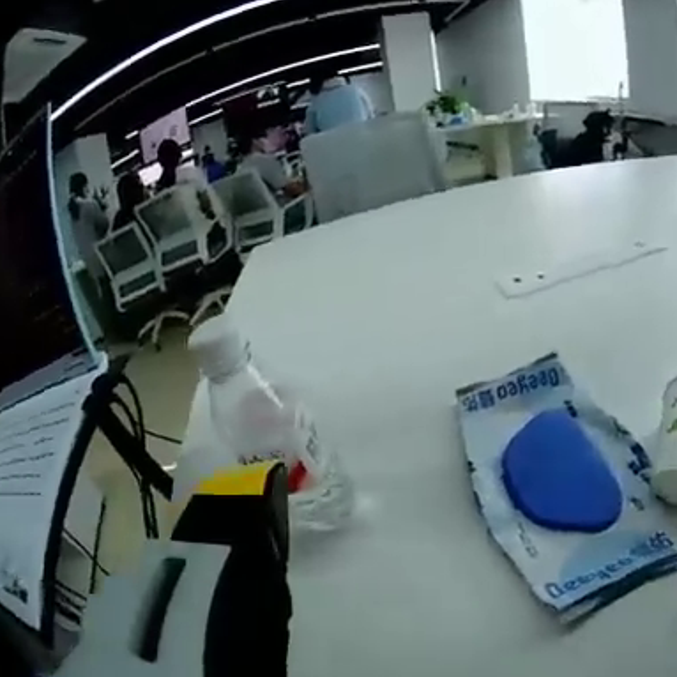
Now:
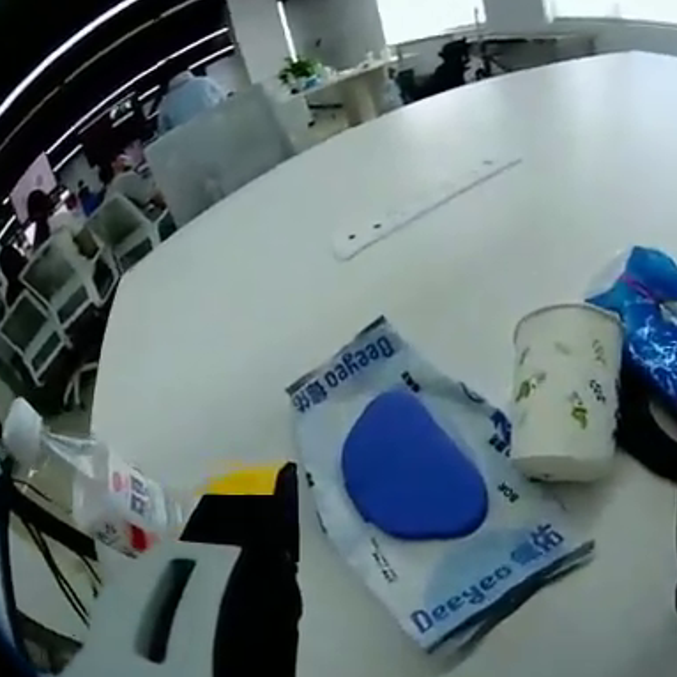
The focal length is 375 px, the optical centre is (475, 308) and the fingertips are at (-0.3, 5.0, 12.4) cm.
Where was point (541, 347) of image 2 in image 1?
out of view
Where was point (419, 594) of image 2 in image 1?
[555, 570]
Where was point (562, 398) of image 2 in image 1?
out of view
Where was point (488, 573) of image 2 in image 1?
[613, 561]
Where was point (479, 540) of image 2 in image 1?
[608, 536]
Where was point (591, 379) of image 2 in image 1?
out of view
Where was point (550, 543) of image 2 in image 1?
[663, 546]
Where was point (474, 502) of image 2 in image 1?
[610, 507]
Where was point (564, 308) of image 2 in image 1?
out of view
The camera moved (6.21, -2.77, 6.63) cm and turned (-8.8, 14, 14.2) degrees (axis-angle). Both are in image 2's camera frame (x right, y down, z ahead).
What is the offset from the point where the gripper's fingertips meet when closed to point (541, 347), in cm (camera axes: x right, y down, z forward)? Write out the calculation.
Same point in image 1: out of view, so can't triangulate
Depth by eye ≈ 19.0 cm
Right of the camera = (x − centre x) × depth / focal length = (541 − 475) × 19.0 / 375 = 3.3 cm
Down from the camera = (y − centre y) × depth / focal length = (347 − 308) × 19.0 / 375 = 2.0 cm
From the fingertips = (right, down, depth) − fingertips = (3.3, 2.0, 19.0) − (-0.3, 5.0, 12.4) = (3.6, -3.0, 6.6) cm
Would closing now pinch that exact spot? no
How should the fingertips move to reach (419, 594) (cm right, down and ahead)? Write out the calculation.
Same point in image 1: (555, 570)
Lens distortion: too large to triangulate
Depth by eye ≈ 14.8 cm
Right of the camera ≈ -2.9 cm
Down from the camera ≈ 14.6 cm
From the fingertips = (right, down, depth) − fingertips = (-2.9, 14.6, 14.8) − (-0.3, 5.0, 12.4) = (-2.6, 9.6, 2.4) cm
Would closing now pinch that exact spot? no
